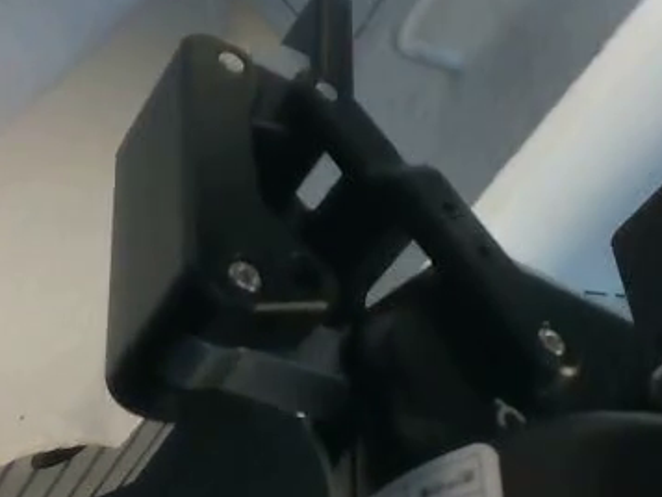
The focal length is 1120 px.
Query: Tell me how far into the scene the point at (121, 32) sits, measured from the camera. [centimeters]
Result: approx. 59.7 cm
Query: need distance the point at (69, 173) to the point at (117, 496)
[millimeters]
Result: approx. 626 mm
